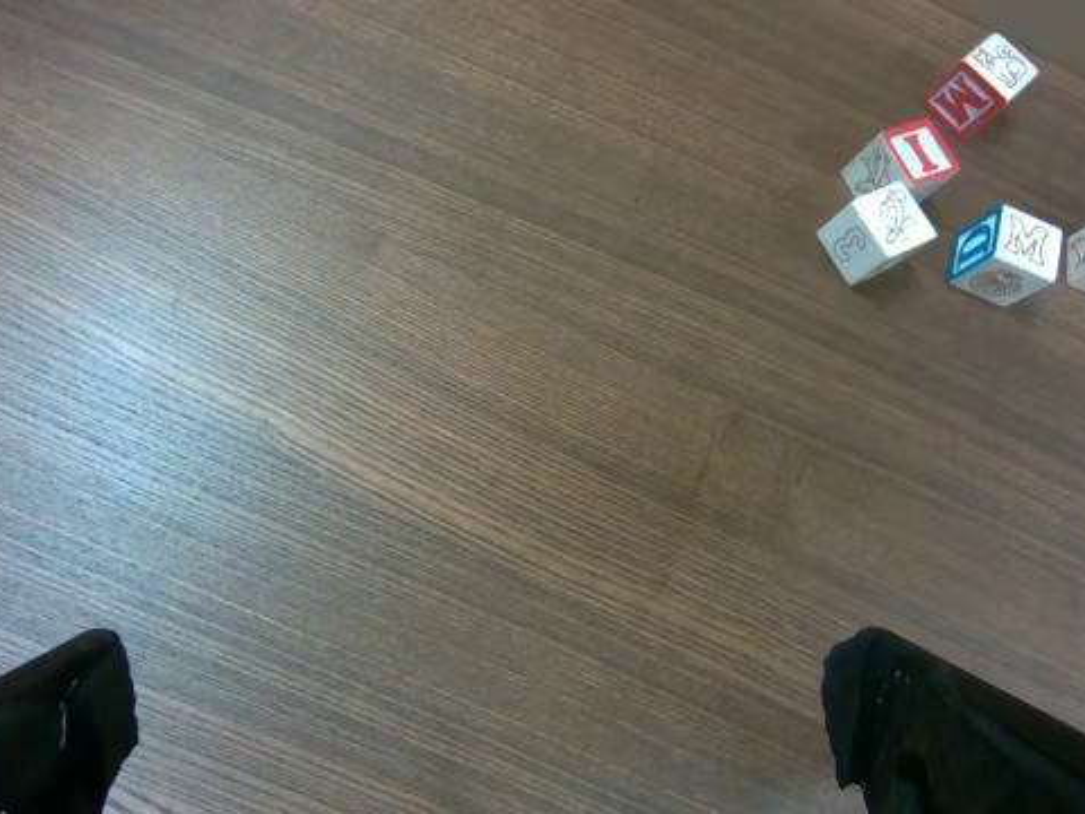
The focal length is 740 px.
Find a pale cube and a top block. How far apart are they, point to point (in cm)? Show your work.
Pale cube: pixel (875, 234), depth ≈ 31.2 cm
Top block: pixel (995, 71), depth ≈ 35.0 cm
Offset in the image plane ≈ 11.8 cm
Depth offset = 35.0 - 31.2 = 3.8 cm
Straight-line distance = √(offset in the image plane² + depth offset²) = √(11.8² + 3.8²) = 12.4 cm
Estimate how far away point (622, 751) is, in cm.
26.2
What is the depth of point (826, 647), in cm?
28.5
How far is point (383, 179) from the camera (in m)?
0.313
